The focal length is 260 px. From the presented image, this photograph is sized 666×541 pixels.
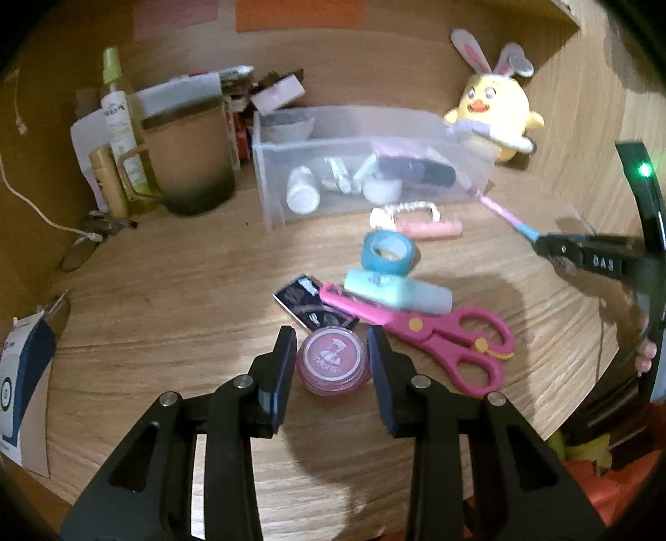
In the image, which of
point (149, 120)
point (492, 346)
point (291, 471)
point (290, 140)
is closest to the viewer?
point (291, 471)

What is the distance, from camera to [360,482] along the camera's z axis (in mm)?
89

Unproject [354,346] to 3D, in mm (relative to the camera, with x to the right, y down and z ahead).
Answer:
(10, 34, 111)

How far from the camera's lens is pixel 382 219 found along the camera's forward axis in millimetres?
217

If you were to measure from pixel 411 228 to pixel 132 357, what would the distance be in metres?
0.237

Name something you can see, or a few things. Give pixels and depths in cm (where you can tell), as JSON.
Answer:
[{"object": "spray bottle", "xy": [117, 108]}, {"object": "brown mug", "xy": [187, 158], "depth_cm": 19.6}, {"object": "yellow plush chick", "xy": [495, 112], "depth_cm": 30.6}]

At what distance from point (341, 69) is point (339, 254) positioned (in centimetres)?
35.6

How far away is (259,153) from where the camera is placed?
0.168 meters

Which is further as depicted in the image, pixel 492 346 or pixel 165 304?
pixel 165 304

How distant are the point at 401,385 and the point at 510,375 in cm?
10.7

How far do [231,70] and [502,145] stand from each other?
42.2cm

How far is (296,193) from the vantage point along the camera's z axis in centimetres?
20.6

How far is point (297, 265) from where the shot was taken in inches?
7.52

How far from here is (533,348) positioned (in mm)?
135

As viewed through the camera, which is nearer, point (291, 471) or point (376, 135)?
point (291, 471)

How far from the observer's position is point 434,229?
20.9 cm

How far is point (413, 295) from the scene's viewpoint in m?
0.153

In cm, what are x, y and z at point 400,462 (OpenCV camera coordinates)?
(3.3, 9.5, 9.6)
